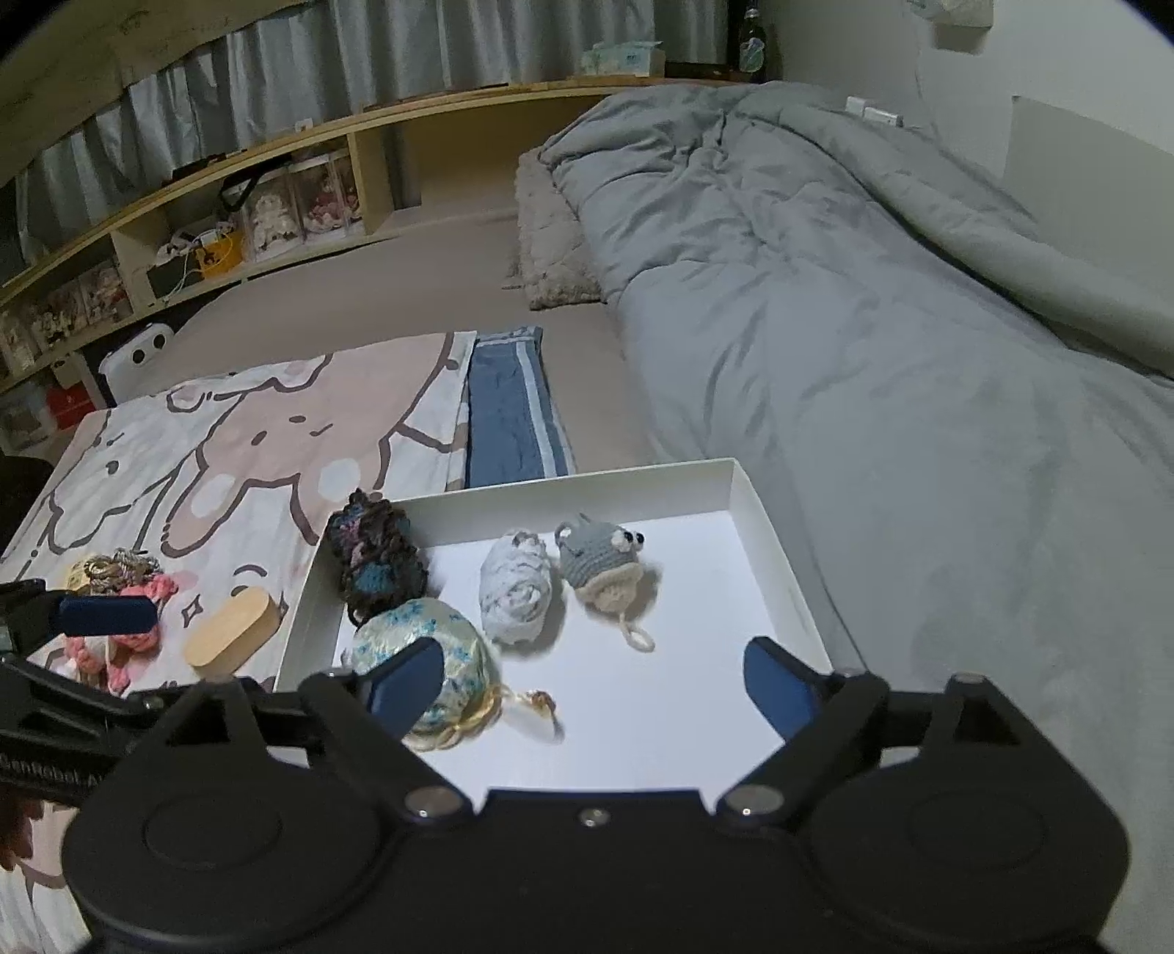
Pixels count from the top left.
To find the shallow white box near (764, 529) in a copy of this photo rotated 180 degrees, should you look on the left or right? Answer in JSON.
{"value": "left"}

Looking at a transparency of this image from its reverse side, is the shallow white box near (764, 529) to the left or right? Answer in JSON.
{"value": "left"}

